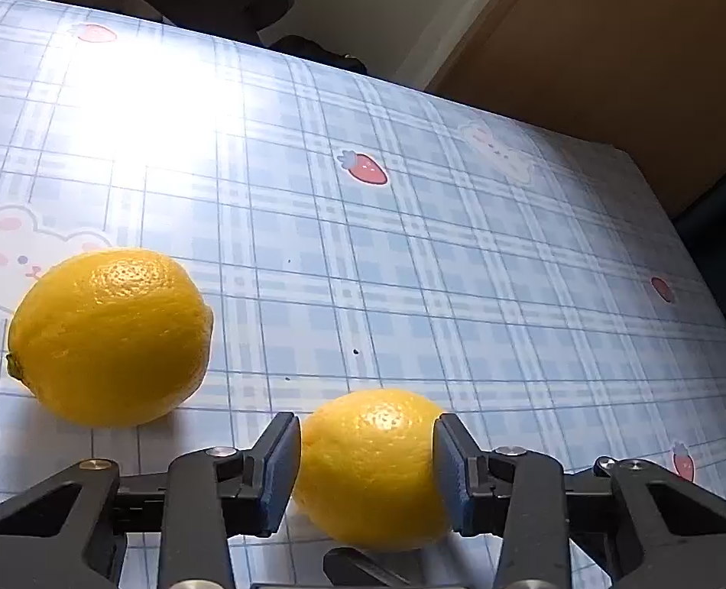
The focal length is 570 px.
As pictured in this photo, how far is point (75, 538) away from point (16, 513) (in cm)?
1.4

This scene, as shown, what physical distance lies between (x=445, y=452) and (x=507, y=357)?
0.165 m

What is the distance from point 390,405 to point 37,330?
0.102m

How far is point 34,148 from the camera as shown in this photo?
0.711 feet

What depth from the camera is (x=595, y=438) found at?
0.282 meters

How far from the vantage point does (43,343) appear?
0.138 m

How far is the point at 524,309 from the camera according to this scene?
0.311 meters

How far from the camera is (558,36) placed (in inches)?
18.85

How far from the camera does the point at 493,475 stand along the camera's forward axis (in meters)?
0.105

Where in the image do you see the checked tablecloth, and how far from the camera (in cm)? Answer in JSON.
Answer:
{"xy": [452, 248], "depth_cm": 31.1}

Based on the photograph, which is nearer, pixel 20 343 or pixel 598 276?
pixel 20 343

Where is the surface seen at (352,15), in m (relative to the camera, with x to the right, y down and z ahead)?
(-0.022, -0.576, 1.083)

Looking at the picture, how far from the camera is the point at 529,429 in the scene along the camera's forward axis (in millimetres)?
262

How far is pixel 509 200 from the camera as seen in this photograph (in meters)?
0.369

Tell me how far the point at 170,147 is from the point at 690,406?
362mm

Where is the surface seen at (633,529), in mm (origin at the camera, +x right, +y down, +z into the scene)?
(40, 35, 73)

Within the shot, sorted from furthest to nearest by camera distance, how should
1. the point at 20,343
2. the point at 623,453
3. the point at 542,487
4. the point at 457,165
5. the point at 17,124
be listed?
1. the point at 457,165
2. the point at 623,453
3. the point at 17,124
4. the point at 20,343
5. the point at 542,487

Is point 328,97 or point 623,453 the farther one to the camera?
point 328,97
